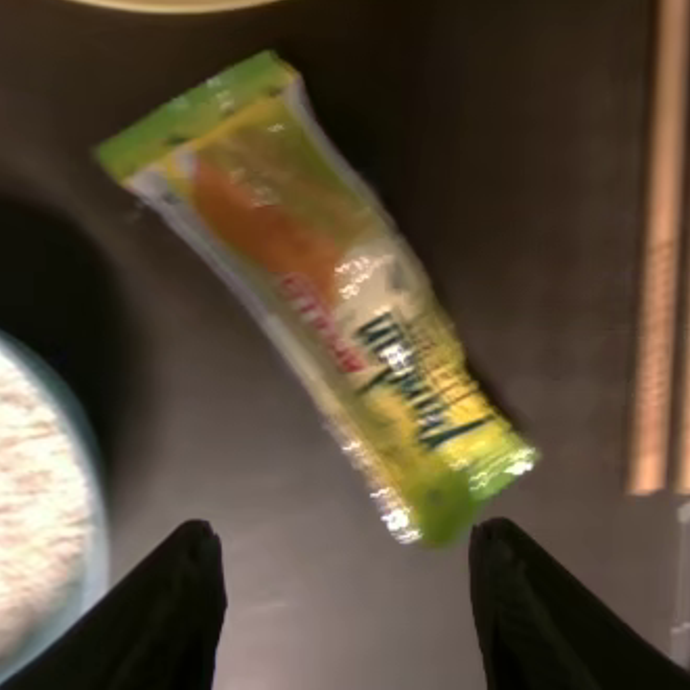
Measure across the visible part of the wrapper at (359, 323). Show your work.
True span: about 13.9 cm
Edge pixels: (180, 95), (494, 495)
Span in the image = sqrt((494 - 180)^2 + (495 - 95)^2) = 509 px
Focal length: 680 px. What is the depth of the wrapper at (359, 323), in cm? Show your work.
Distance from the camera = focal length * true span / span in the image = 680 * 13.9 / 509 = 18.6 cm
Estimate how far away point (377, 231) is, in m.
0.185
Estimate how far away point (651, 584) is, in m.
0.203
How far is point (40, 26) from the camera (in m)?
0.176
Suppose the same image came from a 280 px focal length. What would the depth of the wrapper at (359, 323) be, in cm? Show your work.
Distance from the camera = focal length * true span / span in the image = 280 * 13.9 / 509 = 7.6 cm
